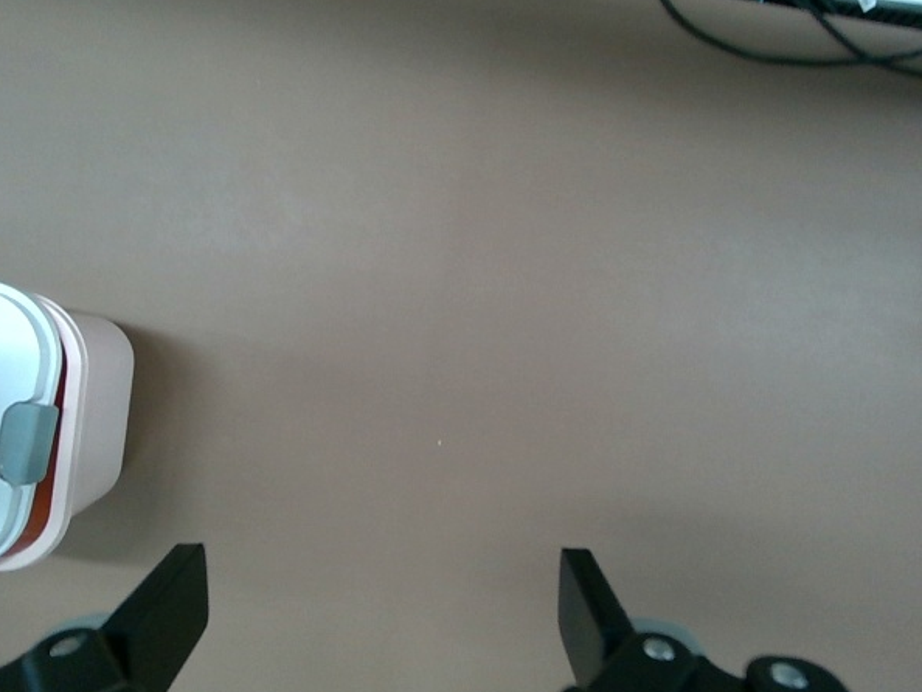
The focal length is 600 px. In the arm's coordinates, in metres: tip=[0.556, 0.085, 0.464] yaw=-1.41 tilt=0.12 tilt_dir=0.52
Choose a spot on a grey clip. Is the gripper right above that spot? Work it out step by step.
Grey clip: pixel (25, 441)
Spot straight below the gripper: (433, 399)
Error right in the picture ≈ -0.323 m
Error up in the picture ≈ -0.016 m
Picture right, in the arm's axes = (cos(yaw), sin(yaw)) = (cos(-1.41), sin(-1.41)) = (0.160, -0.987)
Picture up, in the arm's axes = (-sin(yaw), cos(yaw)) = (0.987, 0.160)
Move = error right × picture right + error up × picture up = -0.323 × (0.160, -0.987) + (-0.016) × (0.987, 0.160) = (-0.067, 0.316) m
New position = tip + move = (0.556, 0.085) + (-0.067, 0.316) = (0.489, 0.401) m
Length of the move = √((-0.067)² + 0.316²) = 0.323 m
Lined up (within 0.02 m)? 0.323 ≥ 0.02, so no
